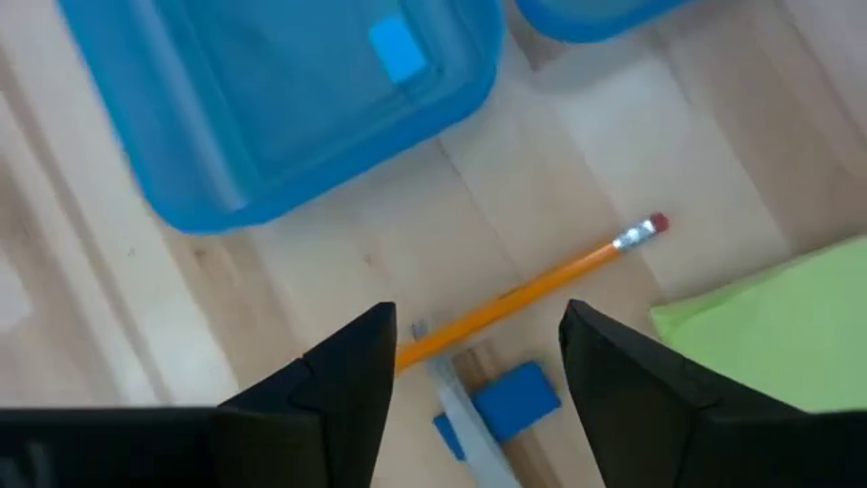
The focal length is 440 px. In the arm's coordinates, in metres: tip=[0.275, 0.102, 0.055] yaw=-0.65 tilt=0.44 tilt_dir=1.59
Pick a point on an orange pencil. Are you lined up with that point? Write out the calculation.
Orange pencil: at (527, 294)
Spot straight below the gripper: (508, 293)
Offset right in the image ~ 0.006 m
Offset up in the image ~ 0.000 m
Image right, in the arm's axes = (cos(yaw), sin(yaw)) = (cos(-0.65), sin(-0.65)) = (0.796, -0.605)
Image up, in the arm's axes = (-sin(yaw), cos(yaw)) = (0.605, 0.796)
Move = offset right * image right + offset up * image up = 0.006 * (0.796, -0.605) + 0.000 * (0.605, 0.796) = (0.005, -0.004) m
Target = tip + move = (0.275, 0.102) + (0.005, -0.004) = (0.280, 0.098) m
Length of the move = sqrt(0.005**2 + (-0.004)**2) = 0.006 m
Lined up (within 0.02 m)? 0.006 < 0.02, so yes
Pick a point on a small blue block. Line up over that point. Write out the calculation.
Small blue block: at (504, 404)
Spot straight below the gripper: (508, 293)
Offset right in the image ~ -0.001 m
Offset up in the image ~ -0.042 m
Image right, in the arm's axes = (cos(yaw), sin(yaw)) = (cos(-0.65), sin(-0.65)) = (0.796, -0.605)
Image up, in the arm's axes = (-sin(yaw), cos(yaw)) = (0.605, 0.796)
Move = offset right * image right + offset up * image up = -0.001 * (0.796, -0.605) + (-0.042) * (0.605, 0.796) = (-0.026, -0.033) m
Target = tip + move = (0.275, 0.102) + (-0.026, -0.033) = (0.249, 0.069) m
Length of the move = sqrt((-0.026)**2 + (-0.033)**2) = 0.042 m
Lined up already (within 0.02 m)? 0.042 >= 0.02, so no
